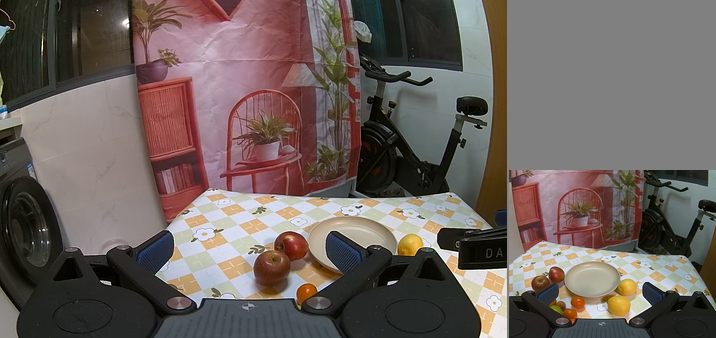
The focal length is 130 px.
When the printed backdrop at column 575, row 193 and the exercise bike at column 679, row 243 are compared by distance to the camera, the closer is the printed backdrop.
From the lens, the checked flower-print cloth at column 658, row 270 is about 21 in away.
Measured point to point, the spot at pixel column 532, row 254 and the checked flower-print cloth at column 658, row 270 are 25 in apart.
